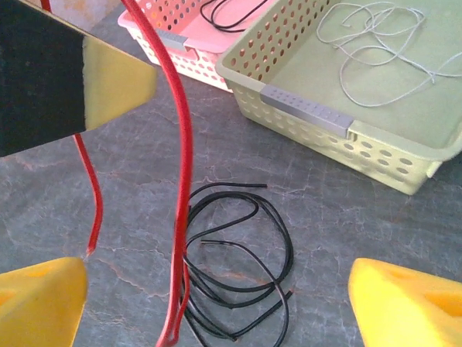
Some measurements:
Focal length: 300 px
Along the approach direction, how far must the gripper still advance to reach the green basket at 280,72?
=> 12.3 in
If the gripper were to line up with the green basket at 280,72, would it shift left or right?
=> right
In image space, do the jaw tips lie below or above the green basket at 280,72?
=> below
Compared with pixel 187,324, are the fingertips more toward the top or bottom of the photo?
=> top
